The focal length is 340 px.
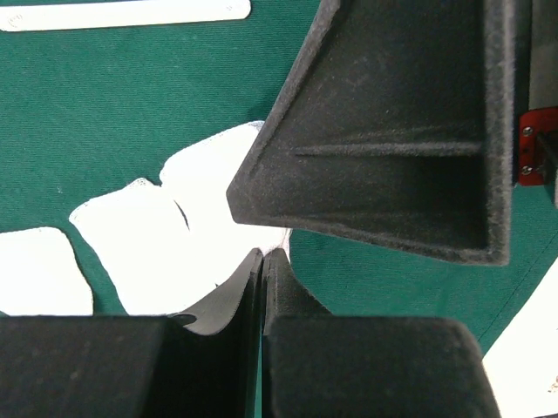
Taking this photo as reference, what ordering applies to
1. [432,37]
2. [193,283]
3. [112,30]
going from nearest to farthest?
[432,37]
[112,30]
[193,283]

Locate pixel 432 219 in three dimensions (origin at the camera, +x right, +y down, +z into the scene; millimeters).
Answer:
(34, 1, 78)

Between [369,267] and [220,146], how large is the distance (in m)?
0.092

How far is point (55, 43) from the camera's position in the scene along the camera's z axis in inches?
5.57

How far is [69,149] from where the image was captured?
0.505 feet

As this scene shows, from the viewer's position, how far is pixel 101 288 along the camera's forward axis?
173 millimetres

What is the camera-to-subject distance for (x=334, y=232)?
0.094m

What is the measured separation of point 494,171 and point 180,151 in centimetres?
12.7

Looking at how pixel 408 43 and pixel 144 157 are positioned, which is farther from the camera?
pixel 144 157

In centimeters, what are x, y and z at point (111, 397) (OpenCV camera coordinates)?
(-1.5, 1.6, 2.9)

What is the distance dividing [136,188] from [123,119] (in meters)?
0.031

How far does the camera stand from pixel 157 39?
141 mm

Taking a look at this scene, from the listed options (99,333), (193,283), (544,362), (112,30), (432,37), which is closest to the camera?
(99,333)

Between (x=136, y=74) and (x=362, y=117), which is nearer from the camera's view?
(x=362, y=117)

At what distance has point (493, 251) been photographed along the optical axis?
0.067 metres

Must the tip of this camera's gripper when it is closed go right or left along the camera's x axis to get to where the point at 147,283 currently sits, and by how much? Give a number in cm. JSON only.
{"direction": "left", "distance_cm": 6.0}

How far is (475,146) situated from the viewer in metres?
0.066

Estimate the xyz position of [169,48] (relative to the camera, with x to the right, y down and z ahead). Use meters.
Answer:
(-0.047, -0.069, 0.142)

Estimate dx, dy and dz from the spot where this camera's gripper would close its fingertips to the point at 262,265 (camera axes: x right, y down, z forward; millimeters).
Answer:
(0, 0, -27)

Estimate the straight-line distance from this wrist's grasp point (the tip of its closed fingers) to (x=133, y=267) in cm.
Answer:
6.9

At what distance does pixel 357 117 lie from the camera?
0.265ft

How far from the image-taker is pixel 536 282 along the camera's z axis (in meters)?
0.173

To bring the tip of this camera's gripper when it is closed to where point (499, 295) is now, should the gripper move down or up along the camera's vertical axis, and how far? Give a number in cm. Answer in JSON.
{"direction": "down", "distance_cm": 2.4}

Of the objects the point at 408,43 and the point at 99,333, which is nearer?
the point at 99,333

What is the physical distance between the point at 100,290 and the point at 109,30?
4.80 inches

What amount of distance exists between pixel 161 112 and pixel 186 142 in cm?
1.6

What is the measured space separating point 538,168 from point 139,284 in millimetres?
167
